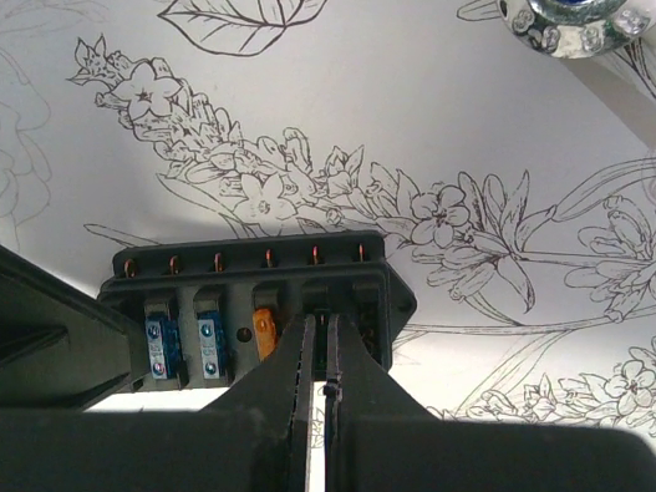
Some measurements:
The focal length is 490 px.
Operator: Let me know the depth of the spot at pixel (604,100). Give it in m.
Robot: 0.17 m
Operator: What's the length of the vector from the spot at pixel (95,282) to the spot at pixel (507,385)? Give it in m.
Robot: 0.16 m
Operator: Compute the depth of the spot at pixel (67,270) in camera coordinates. Give it in m.
Robot: 0.18 m
Operator: depth from camera for the spot at pixel (499,274)
Give it in m.
Robot: 0.18 m
Operator: Tell me if the spot at pixel (318,272) is nearer to the camera than 0.065 m.
Robot: no
